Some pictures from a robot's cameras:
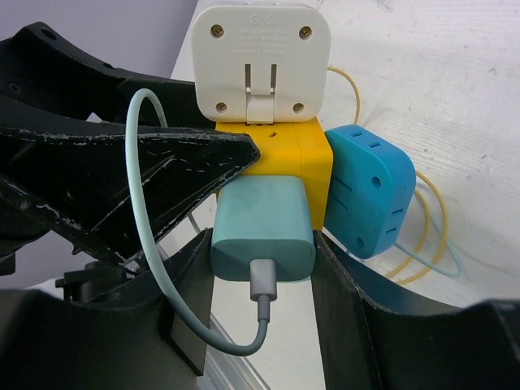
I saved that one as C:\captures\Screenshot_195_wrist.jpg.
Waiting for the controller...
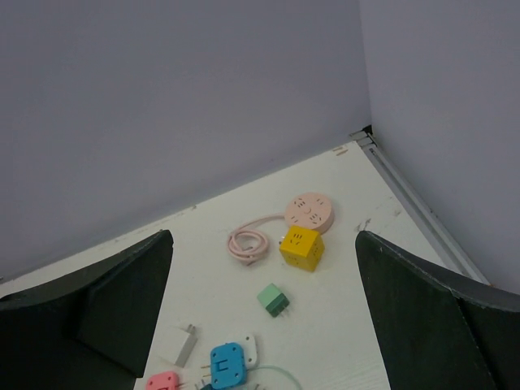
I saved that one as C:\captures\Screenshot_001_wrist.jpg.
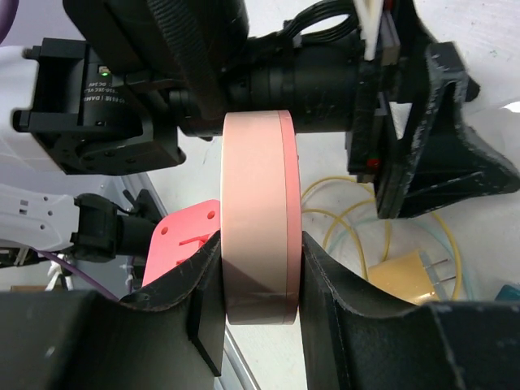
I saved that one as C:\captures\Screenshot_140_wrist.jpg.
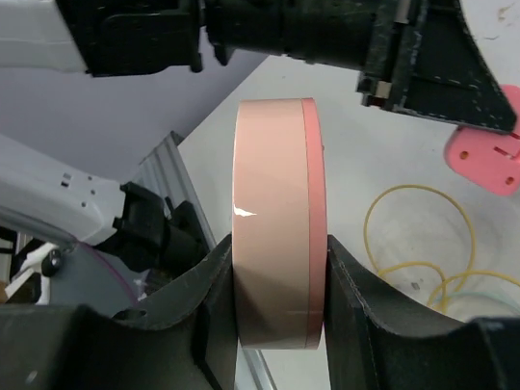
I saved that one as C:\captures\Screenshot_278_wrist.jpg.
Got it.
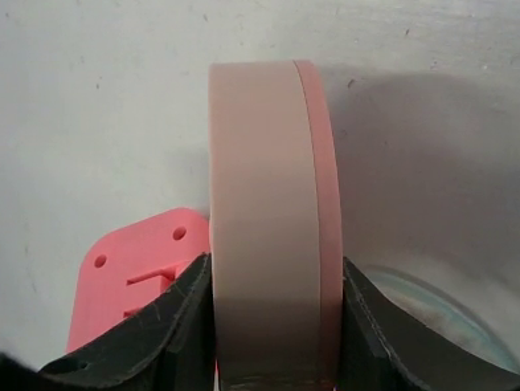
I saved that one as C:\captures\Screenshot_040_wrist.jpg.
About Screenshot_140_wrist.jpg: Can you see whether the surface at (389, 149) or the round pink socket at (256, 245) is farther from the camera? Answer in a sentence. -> Seen from the camera, of the surface at (389, 149) and the round pink socket at (256, 245) the further one is the surface at (389, 149).
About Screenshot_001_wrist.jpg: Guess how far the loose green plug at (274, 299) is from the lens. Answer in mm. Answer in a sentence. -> Along the camera's viewing axis, the loose green plug at (274, 299) is 564 millimeters out.
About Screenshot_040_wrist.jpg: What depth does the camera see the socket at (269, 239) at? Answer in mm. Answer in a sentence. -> Measured from the camera, the socket at (269, 239) is 111 millimeters away.
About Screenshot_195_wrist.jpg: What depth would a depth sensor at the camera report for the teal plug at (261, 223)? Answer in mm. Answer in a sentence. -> The teal plug at (261, 223) lies at roughly 130 millimeters from the camera.
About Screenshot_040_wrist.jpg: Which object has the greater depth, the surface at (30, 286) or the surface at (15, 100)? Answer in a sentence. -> Of the surface at (30, 286) and the surface at (15, 100), the one farther from the camera is the surface at (30, 286).
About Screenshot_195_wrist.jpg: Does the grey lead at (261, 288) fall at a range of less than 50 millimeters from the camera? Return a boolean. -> False
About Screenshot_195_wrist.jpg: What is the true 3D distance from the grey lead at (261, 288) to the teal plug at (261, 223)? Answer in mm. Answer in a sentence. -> In the real scene, the grey lead at (261, 288) and the teal plug at (261, 223) are separated by 25 millimeters, point to point.
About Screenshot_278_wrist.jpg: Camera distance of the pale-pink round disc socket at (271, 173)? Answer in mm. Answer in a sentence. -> The pale-pink round disc socket at (271, 173) sits 110 millimeters from the camera.
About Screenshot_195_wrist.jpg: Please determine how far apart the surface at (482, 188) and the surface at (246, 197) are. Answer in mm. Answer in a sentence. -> The distance separating the surface at (482, 188) and the surface at (246, 197) is roughly 204 millimeters.
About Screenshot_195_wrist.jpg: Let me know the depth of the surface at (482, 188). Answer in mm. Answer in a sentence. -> From where the picture was taken, the surface at (482, 188) is about 245 millimeters away.
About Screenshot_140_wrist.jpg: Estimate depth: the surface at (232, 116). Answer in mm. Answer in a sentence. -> The estimated depth of the surface at (232, 116) from the camera is 131 millimeters.
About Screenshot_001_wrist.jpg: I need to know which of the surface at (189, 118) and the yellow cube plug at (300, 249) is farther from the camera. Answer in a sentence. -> From the camera's viewpoint, the farther of the surface at (189, 118) and the yellow cube plug at (300, 249) is the surface at (189, 118).
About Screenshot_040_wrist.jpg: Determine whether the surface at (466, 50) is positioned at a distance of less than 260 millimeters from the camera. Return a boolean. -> True
